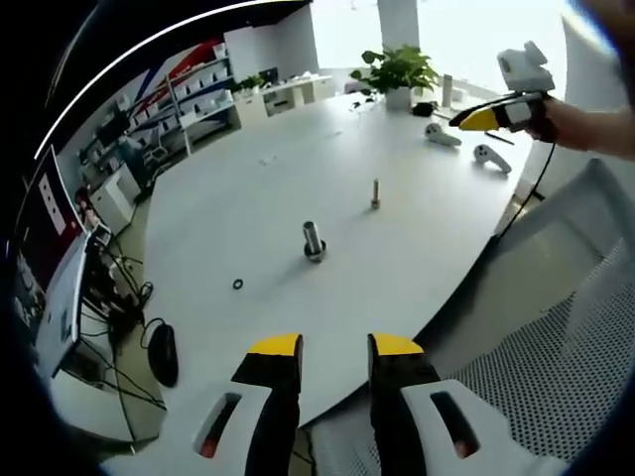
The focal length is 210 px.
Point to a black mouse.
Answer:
(162, 352)

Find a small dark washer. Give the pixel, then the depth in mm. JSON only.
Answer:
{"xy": [238, 285], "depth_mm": 315}

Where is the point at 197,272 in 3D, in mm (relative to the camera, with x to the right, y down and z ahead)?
(-258, 58, 341)

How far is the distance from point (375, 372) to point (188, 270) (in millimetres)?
412

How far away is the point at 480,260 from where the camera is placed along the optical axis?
0.287 meters

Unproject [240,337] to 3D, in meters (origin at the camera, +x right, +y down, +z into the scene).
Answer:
(-0.130, 0.135, 0.256)

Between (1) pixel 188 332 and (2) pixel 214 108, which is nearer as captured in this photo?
(1) pixel 188 332

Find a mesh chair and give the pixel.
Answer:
(557,328)

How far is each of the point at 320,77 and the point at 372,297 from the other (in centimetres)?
341.7

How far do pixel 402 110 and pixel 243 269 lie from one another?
0.972 metres

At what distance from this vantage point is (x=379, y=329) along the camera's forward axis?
0.246 meters

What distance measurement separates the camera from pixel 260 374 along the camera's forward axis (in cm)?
6.9

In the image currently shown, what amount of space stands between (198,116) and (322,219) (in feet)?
9.452

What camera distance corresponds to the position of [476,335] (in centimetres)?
21.4

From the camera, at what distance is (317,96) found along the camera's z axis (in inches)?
102.53

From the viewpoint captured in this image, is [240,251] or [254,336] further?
[240,251]

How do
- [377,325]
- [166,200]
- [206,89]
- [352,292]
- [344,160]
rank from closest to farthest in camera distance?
[377,325]
[352,292]
[344,160]
[166,200]
[206,89]

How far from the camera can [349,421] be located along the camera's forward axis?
0.570 ft

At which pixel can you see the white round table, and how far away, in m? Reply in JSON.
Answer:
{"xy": [238, 198], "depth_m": 0.474}

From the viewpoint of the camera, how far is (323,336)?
250mm

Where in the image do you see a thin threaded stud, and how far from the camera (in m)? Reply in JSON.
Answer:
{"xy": [376, 192], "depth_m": 0.365}

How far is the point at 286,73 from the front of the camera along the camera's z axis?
3583 millimetres

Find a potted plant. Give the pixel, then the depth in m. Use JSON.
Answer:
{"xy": [397, 69], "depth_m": 0.650}
